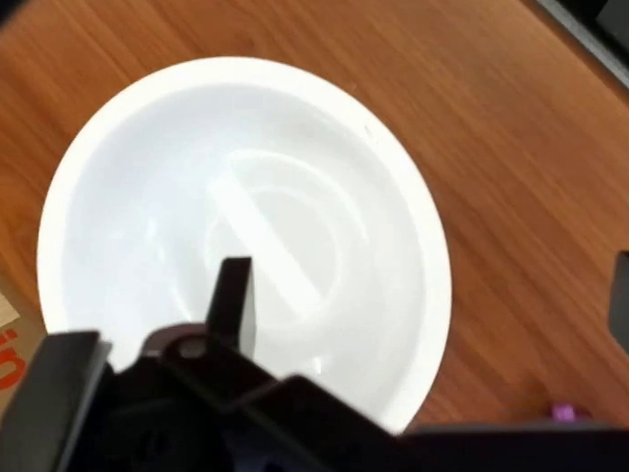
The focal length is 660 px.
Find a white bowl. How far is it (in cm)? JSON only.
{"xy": [258, 221], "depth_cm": 37.9}
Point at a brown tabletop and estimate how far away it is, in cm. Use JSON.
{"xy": [510, 122], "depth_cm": 33.9}
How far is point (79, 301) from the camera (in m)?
0.349
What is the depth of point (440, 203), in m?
0.352
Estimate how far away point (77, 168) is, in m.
0.333
